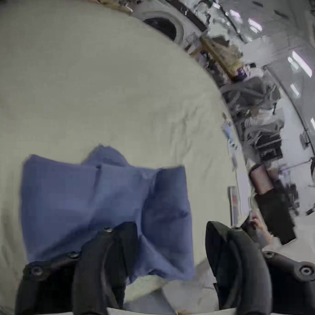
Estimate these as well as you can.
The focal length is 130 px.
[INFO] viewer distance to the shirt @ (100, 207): 0.16 m
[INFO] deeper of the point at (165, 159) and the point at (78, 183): the point at (165, 159)
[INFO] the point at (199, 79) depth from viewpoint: 0.66 m
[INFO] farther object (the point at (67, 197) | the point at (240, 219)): the point at (240, 219)
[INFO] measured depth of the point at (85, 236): 0.13 m
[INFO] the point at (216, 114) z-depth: 0.61 m
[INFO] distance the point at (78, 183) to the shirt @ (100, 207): 0.04 m
